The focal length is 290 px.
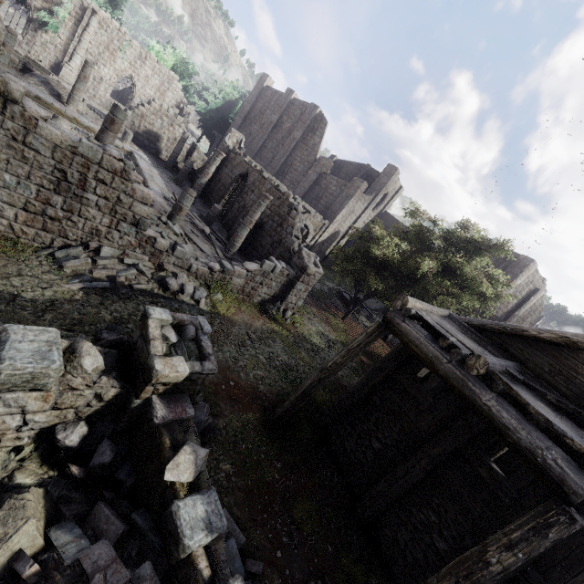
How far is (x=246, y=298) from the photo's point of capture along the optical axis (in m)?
14.5

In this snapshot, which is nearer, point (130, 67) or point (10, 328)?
point (10, 328)

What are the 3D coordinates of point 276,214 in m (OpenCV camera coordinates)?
(-0.92, -4.72, 17.89)

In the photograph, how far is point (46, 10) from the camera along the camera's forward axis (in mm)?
23359

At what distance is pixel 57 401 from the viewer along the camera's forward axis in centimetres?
451

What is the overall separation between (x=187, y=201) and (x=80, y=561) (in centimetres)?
1183

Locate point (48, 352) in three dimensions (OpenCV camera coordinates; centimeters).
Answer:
(-350, 87, 420)

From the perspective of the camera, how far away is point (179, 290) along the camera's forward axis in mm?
10945

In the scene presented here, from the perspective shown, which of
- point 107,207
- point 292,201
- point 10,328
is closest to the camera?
point 10,328

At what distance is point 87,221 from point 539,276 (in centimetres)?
3737

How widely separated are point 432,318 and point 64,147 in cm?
1056

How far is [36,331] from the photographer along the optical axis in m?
4.32

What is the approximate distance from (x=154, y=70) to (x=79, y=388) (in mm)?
36588

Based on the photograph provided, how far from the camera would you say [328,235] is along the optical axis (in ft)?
107

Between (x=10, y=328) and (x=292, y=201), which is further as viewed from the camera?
(x=292, y=201)

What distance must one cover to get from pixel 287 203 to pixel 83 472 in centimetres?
1552

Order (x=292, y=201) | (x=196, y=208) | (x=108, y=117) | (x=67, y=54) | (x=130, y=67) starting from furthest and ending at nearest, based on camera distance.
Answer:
(x=130, y=67), (x=67, y=54), (x=196, y=208), (x=292, y=201), (x=108, y=117)

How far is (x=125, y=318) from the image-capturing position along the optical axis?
8547 mm

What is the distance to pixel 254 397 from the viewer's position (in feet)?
30.2

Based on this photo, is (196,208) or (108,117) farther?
(196,208)

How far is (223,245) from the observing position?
17062 millimetres

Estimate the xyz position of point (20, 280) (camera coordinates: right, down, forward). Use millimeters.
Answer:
(-6831, -287, 7348)

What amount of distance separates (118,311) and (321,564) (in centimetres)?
813
